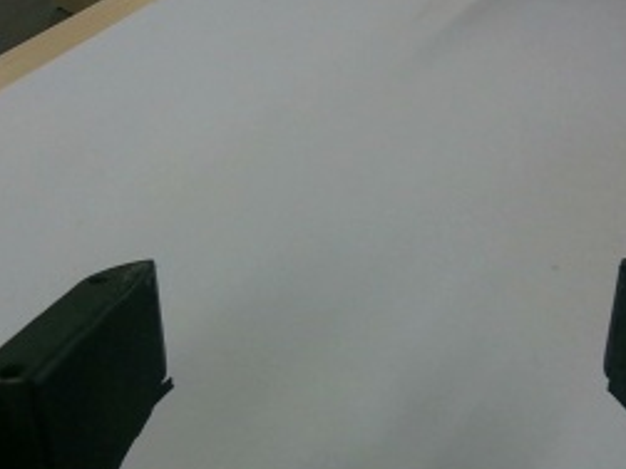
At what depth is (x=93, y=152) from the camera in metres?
0.312

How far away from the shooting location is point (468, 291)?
0.213 metres

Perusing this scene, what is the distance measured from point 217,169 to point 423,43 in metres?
0.154

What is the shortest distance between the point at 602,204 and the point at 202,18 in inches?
11.81

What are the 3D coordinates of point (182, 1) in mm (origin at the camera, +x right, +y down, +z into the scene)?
(-98, -177, 418)

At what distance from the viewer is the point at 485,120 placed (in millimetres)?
278

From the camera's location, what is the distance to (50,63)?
39.0cm

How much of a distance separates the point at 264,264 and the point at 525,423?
0.402ft

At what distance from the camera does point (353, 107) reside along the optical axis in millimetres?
301

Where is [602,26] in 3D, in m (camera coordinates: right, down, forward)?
(0.175, -0.126, 0.317)

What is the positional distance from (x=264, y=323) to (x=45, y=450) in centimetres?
15.5

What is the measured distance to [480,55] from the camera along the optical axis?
1.036 feet

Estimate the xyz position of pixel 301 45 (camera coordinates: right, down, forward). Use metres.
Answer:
(-0.007, -0.121, 0.351)

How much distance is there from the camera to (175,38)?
382 millimetres

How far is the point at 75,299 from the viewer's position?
8.4 centimetres

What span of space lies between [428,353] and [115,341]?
14.1 centimetres

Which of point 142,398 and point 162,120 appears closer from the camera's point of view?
point 142,398

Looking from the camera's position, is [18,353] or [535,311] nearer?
[18,353]

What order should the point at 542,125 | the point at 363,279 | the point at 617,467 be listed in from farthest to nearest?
the point at 542,125, the point at 363,279, the point at 617,467

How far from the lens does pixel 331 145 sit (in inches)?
11.16

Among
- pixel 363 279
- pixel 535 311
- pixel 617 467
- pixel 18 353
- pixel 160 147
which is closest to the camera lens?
pixel 18 353

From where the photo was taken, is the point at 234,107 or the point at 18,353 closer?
the point at 18,353

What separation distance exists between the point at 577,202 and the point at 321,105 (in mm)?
146
